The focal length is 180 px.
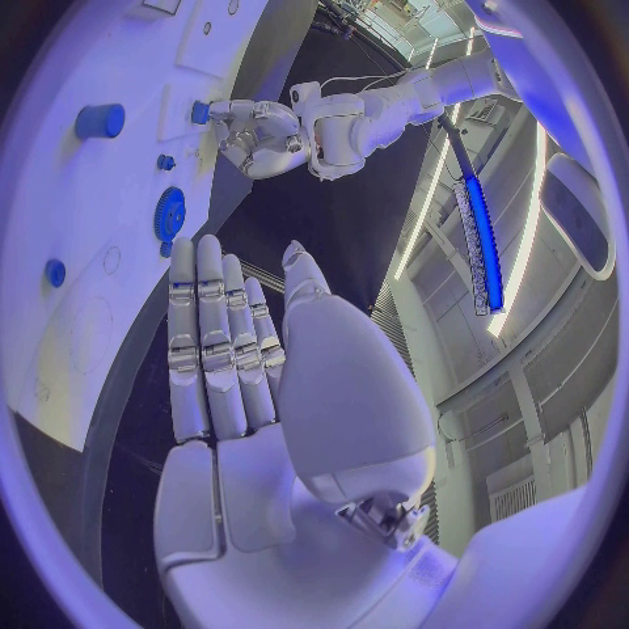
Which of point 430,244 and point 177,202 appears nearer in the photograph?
point 177,202

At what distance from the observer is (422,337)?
1.993m

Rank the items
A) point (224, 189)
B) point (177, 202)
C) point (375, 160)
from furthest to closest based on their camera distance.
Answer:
point (375, 160)
point (224, 189)
point (177, 202)

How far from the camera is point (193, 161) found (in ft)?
0.657

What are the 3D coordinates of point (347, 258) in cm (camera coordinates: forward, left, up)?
(124.2, -29.0, 32.3)

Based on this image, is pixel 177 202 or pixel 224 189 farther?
pixel 224 189

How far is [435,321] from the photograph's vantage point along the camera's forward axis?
2534 mm

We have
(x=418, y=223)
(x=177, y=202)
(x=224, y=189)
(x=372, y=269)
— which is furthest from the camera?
(x=418, y=223)

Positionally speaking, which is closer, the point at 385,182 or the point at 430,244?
the point at 385,182

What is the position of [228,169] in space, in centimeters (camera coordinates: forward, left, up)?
(36.0, 19.9, 29.0)

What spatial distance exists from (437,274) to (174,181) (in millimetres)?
3423

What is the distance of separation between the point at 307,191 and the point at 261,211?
29.1 cm

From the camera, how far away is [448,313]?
7.849 ft

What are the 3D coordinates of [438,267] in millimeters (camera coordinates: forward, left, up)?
(2556, -2273, 648)

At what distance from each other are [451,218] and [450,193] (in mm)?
451

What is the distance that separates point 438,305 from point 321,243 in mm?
2520

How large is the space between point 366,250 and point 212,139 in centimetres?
120.6

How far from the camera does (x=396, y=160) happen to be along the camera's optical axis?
1.009 meters

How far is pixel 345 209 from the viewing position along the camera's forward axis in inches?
42.53

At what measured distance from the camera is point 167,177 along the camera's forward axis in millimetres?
157

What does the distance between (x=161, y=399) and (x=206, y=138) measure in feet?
2.606

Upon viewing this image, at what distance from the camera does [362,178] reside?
1.014m

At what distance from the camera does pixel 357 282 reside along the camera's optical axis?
1356 mm
